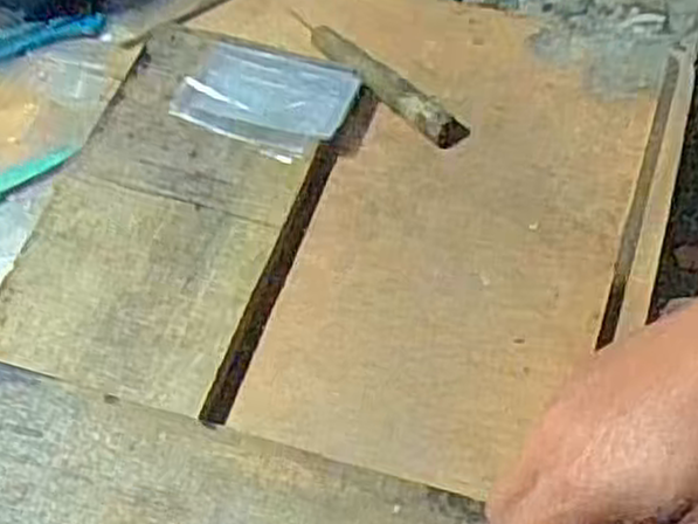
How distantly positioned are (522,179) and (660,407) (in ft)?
1.233

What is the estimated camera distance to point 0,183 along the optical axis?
2.154ft

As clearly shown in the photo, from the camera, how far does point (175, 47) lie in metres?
0.716

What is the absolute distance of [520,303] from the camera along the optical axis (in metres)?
0.607

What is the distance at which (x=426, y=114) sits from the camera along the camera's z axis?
2.211 ft

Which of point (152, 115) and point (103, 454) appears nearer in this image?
point (103, 454)

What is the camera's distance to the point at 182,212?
2.043ft

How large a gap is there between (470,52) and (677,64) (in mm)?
159

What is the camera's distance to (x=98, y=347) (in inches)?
22.38

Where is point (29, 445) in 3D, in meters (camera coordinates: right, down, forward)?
(-0.179, 0.103, 0.499)

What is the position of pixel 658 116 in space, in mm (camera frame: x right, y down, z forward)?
(229, -107, 693)

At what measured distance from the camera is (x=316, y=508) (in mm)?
493

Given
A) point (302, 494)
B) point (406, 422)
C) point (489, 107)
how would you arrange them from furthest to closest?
point (489, 107)
point (406, 422)
point (302, 494)

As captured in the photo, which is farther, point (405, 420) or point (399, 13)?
point (399, 13)

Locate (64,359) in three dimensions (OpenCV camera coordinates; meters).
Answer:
(-0.179, 0.062, 0.565)

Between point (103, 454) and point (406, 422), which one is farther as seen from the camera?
point (406, 422)

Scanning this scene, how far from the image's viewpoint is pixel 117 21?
750 mm

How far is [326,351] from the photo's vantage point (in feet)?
1.913

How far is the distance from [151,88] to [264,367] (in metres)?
0.252

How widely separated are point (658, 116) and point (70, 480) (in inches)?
19.28

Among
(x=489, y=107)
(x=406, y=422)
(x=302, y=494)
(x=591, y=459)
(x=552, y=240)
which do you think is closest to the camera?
(x=591, y=459)

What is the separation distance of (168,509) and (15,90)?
1.279 ft

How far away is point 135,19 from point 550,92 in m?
0.339
